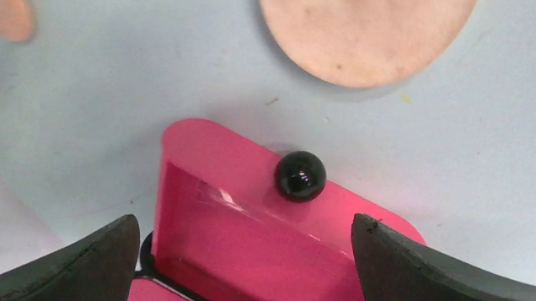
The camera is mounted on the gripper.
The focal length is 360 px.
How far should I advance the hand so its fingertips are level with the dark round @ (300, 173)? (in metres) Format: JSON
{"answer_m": 0.048}

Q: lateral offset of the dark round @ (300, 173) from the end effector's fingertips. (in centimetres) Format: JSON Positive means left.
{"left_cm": -3.0}

